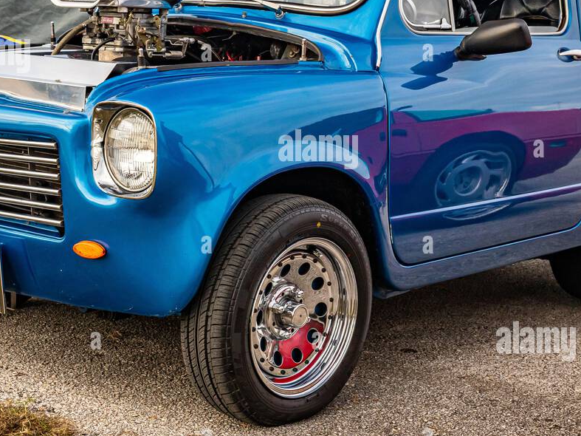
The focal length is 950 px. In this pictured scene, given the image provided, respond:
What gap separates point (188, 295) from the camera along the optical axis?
3090 mm

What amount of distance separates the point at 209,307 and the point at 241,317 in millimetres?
110

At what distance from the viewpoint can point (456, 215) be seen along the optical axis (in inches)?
154

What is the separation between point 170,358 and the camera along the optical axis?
13.2 ft

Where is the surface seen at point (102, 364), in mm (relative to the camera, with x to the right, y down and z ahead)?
(-769, 601, 3941)

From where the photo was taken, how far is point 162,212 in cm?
302

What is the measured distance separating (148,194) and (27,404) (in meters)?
1.05

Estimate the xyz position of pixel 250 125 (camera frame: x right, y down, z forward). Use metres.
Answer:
(-0.13, -0.30, 3.13)

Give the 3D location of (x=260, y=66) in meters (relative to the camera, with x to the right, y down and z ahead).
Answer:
(-0.11, -0.56, 3.51)

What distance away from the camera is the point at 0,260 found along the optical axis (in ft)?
11.0

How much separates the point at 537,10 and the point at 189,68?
6.57 feet

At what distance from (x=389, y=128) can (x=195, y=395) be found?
126 cm

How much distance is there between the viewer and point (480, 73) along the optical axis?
3.95 meters

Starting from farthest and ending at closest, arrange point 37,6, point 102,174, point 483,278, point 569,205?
point 37,6 > point 483,278 > point 569,205 > point 102,174

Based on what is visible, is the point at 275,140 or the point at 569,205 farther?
the point at 569,205

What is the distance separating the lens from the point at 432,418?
11.7 feet

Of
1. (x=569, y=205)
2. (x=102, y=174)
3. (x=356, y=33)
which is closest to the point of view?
(x=102, y=174)

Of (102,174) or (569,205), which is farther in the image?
(569,205)

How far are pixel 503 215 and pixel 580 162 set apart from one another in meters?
0.59

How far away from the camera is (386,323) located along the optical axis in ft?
15.4

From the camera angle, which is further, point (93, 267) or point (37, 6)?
point (37, 6)

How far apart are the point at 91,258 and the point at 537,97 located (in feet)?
7.04

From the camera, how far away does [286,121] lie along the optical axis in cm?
324
